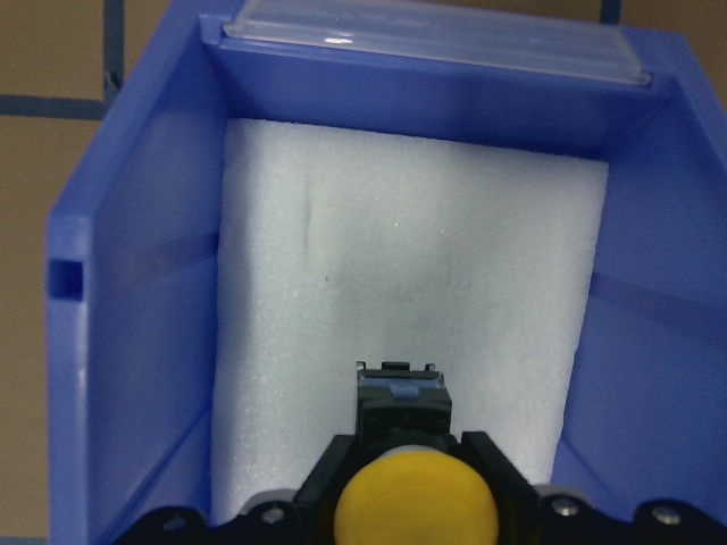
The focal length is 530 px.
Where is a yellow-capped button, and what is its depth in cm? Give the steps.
Location: (416, 506)
Endpoints: (341, 495), (492, 495)
Apparent span = 492 - 341 = 151 px
True span: about 3.5 cm
Distance from the camera = focal length * true span / apparent span = 530 * 3.5 / 151 = 12.3 cm
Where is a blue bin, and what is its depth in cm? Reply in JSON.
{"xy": [126, 260], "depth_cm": 15.4}
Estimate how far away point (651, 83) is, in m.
0.19
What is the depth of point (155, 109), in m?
0.16
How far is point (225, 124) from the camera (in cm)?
22.7
